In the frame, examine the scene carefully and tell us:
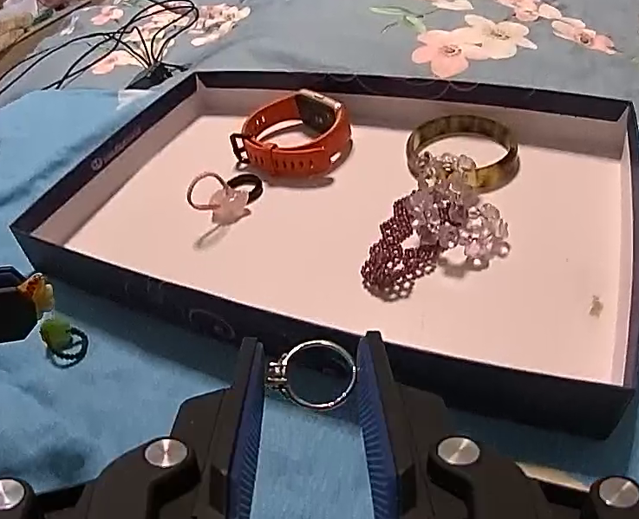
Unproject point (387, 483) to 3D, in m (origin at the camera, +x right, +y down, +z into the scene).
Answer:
(0.011, 0.036, 0.079)

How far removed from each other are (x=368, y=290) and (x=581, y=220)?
4.26 inches

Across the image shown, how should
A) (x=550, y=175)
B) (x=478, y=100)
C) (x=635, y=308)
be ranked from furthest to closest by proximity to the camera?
(x=478, y=100), (x=550, y=175), (x=635, y=308)

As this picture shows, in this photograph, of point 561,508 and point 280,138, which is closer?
point 561,508

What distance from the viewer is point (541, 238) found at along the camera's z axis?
0.228 m

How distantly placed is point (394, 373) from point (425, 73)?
1.293 ft

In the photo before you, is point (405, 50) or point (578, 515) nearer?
point (578, 515)

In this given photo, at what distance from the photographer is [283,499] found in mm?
163

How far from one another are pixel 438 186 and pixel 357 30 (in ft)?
1.236

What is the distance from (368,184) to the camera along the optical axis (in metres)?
0.279

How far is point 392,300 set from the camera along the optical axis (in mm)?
219

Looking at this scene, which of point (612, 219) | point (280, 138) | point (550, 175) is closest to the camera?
point (612, 219)

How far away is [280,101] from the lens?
0.327 meters

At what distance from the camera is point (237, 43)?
614 millimetres

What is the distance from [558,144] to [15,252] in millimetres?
329

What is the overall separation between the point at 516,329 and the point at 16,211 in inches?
12.61

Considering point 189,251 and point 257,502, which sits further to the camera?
point 189,251

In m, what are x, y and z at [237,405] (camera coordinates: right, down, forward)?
(-0.015, 0.027, 0.096)

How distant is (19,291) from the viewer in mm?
154

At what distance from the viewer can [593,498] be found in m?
0.067

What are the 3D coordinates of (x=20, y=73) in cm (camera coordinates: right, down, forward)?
(-60.4, -36.8, 90.5)

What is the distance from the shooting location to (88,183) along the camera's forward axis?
299 millimetres

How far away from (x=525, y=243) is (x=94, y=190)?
0.246 metres
